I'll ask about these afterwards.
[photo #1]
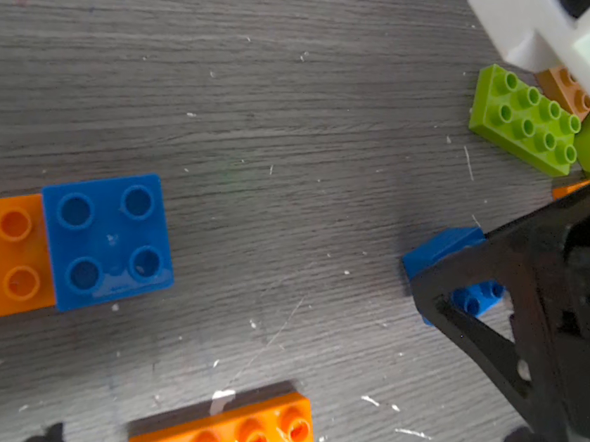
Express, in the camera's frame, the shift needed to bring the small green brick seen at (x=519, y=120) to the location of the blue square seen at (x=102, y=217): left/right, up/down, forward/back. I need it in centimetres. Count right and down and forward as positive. (-16.7, 4.1, -10.1)
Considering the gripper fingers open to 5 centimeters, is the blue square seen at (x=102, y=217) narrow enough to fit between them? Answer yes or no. yes
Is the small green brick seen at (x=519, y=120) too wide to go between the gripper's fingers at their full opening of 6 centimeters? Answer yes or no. no
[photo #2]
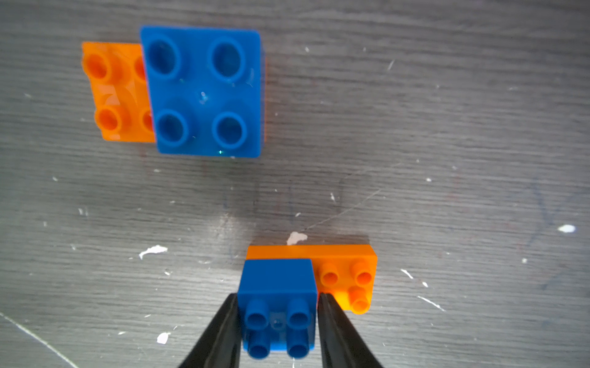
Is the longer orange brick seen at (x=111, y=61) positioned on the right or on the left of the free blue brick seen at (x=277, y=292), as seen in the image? left
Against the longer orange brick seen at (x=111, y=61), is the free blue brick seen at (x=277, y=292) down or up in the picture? down
